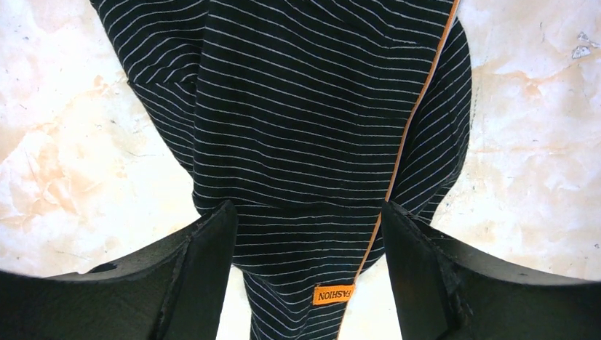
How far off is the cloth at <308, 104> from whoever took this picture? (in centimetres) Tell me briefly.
The range from the camera to the cloth at <308, 104> is 14.5 centimetres.

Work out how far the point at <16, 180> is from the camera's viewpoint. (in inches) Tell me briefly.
Seen from the camera, the point at <16, 180> lies at a depth of 7.8 inches.

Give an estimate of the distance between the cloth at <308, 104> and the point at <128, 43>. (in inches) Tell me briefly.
The cloth at <308, 104> and the point at <128, 43> are 3.5 inches apart.

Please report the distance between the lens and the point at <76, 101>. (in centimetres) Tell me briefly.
The range from the camera to the point at <76, 101> is 17.9 centimetres.

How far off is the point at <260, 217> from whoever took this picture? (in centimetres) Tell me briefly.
The range from the camera to the point at <260, 217> is 15.7 centimetres.

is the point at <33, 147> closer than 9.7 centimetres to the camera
Nope.

